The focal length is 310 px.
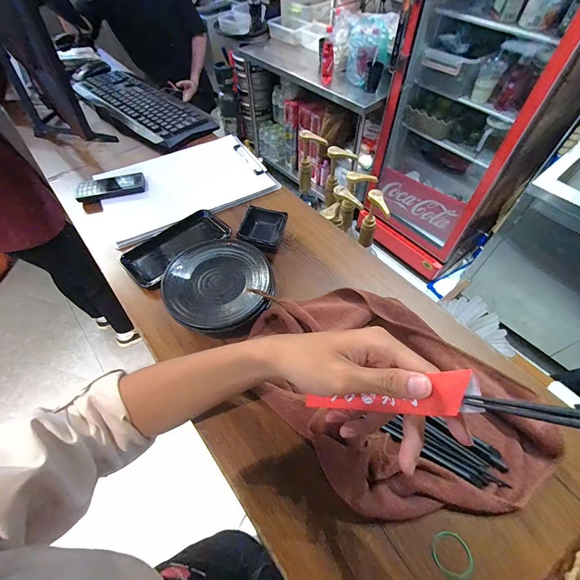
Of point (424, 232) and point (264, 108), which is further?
point (264, 108)

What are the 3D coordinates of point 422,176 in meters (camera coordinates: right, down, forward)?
(0.718, -0.617, 1.654)

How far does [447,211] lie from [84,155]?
5.200 feet

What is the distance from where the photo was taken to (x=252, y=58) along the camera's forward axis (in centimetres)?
190.4

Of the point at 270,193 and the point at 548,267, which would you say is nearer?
the point at 270,193

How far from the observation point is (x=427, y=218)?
1675 millimetres

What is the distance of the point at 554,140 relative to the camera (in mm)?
1381

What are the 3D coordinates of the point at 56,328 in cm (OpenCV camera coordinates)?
(-133.2, 21.7, 174.1)

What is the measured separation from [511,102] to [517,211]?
16.52 inches

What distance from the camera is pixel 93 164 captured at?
0.647 m

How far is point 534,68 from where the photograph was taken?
1.091 metres

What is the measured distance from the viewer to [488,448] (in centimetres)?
32.2

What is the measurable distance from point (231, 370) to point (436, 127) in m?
1.613

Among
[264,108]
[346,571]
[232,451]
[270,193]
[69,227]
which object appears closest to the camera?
[346,571]

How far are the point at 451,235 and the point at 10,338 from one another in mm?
2461

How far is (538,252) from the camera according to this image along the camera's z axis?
1272 mm

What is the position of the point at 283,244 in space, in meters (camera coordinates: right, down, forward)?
(-0.010, -0.073, 0.495)

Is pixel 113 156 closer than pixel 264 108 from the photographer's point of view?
Yes

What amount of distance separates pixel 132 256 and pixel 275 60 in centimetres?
203.5

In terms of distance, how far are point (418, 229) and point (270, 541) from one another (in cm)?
173.4

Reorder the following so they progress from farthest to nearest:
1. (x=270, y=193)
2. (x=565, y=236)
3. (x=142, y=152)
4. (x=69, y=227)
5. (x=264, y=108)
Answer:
(x=264, y=108)
(x=565, y=236)
(x=69, y=227)
(x=142, y=152)
(x=270, y=193)

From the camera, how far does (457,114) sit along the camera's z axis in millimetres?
1369

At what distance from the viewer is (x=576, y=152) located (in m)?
1.220
